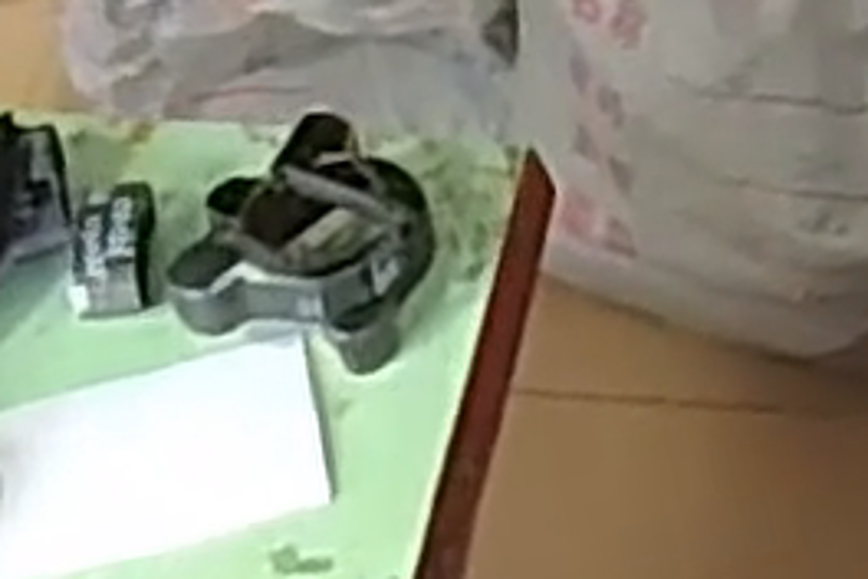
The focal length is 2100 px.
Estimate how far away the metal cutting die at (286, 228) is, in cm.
101.1
